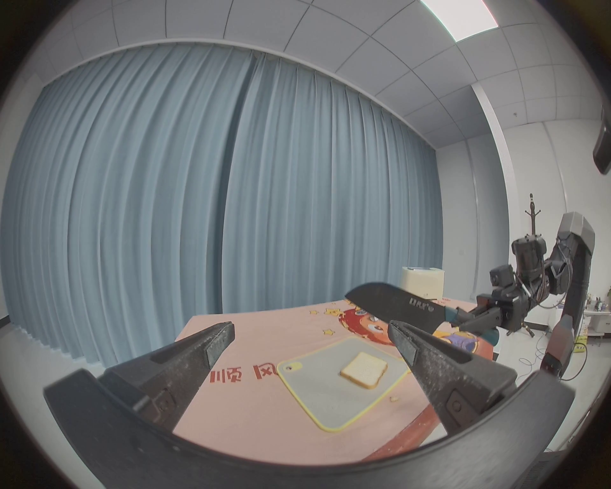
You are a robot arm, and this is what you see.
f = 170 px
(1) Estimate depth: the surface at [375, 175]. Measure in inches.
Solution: About 61.5 inches
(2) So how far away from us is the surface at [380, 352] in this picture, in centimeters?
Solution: About 35.6 centimeters
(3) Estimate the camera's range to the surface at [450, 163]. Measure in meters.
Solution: About 2.132 meters
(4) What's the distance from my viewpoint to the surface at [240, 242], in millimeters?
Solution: About 1031 millimeters
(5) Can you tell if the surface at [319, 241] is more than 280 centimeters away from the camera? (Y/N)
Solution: N
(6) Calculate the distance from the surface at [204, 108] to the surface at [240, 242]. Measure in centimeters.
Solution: About 100.7 centimeters
